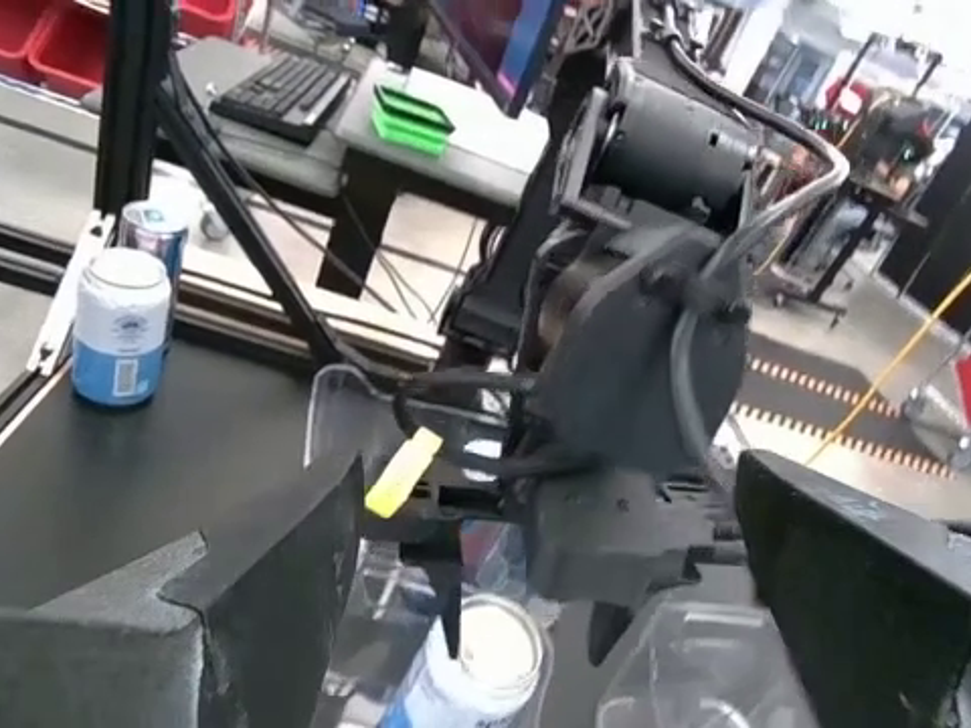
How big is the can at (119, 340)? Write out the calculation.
True size ≈ 12.9 cm
Opposite edges: (113, 404), (129, 249)
Size in the image = √((129 − 113)² + (404 − 249)²) = 156 px
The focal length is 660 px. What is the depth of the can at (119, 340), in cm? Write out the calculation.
Depth = focal length × true size / size in the image = 660 × 12.9 / 156 = 54.6 cm
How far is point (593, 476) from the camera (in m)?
0.26
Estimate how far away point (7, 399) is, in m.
0.52
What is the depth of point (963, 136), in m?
4.70
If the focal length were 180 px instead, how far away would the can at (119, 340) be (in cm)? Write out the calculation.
Depth = focal length × true size / size in the image = 180 × 12.9 / 156 = 14.9 cm
